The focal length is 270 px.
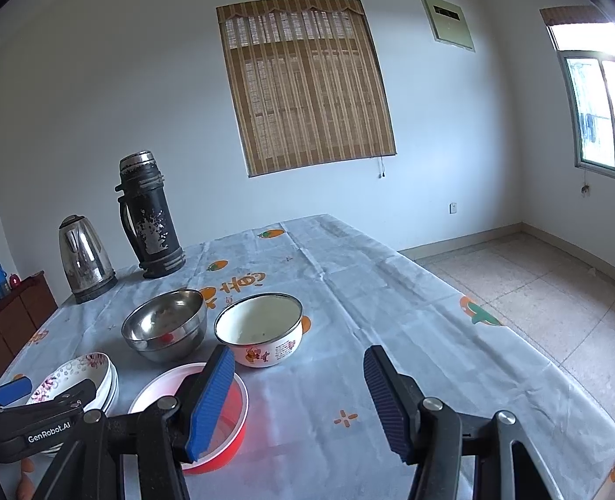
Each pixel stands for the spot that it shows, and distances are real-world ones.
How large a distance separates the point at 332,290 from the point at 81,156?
7.471ft

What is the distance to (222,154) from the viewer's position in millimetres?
1796

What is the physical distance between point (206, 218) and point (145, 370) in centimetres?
173.3

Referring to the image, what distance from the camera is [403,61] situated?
6.017ft

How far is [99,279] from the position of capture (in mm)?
614

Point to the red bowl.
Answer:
(153,394)

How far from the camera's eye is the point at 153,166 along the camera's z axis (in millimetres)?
599

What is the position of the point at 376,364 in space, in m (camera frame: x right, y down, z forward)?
(0.028, 0.045, 0.098)

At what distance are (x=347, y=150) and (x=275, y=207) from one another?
71.1 cm

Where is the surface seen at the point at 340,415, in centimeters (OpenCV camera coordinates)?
(3.2, 14.9, 21.1)

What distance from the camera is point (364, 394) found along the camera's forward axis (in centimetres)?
23.0

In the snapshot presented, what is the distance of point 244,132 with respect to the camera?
1.81m

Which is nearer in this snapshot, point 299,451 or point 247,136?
point 299,451

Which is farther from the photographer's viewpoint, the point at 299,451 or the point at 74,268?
the point at 74,268

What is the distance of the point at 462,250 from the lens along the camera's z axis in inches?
94.37

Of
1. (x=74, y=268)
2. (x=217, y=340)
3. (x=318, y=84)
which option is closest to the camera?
(x=217, y=340)

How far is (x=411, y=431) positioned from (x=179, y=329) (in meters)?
0.29

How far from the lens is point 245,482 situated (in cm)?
15.2
